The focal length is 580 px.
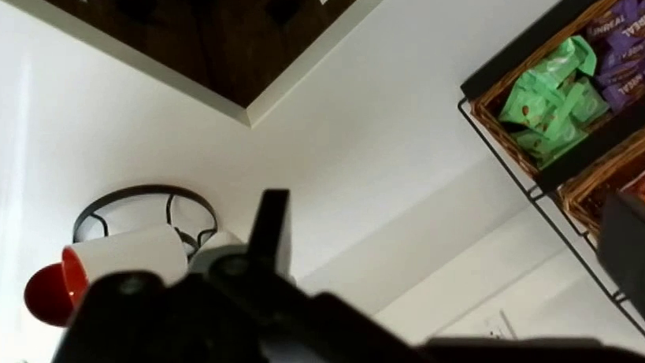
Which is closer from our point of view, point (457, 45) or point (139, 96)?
point (139, 96)

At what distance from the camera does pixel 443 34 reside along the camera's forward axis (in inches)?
27.69

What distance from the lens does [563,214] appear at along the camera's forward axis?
716 mm

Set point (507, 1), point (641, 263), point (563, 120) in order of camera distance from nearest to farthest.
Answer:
point (641, 263)
point (507, 1)
point (563, 120)

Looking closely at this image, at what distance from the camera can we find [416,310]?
116.0 centimetres

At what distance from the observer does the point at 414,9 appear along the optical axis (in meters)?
0.663

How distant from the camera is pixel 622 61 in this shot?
0.781 meters

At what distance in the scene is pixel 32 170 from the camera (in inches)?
26.19

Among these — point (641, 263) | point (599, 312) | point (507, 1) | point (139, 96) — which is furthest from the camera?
point (599, 312)

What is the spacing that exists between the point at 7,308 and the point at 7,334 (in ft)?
0.246

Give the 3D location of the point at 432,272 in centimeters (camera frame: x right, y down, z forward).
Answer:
(21.9, 17.9, 115.5)

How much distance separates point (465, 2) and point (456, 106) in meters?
0.169

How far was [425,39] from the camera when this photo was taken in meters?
0.702

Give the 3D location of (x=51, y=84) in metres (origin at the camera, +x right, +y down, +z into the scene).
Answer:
(-0.276, -0.099, 0.590)

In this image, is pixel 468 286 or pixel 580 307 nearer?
pixel 580 307

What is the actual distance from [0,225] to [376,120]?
488 millimetres

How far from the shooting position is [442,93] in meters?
0.778

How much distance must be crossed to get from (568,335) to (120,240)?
2.429 feet

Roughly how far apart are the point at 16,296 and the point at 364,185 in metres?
0.516

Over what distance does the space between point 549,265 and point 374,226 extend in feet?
1.066

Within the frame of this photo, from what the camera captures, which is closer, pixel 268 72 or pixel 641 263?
pixel 641 263

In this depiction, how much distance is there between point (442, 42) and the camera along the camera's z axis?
28.05 inches

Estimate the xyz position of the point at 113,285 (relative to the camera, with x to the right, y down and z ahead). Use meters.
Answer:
(-0.039, 0.019, 0.109)
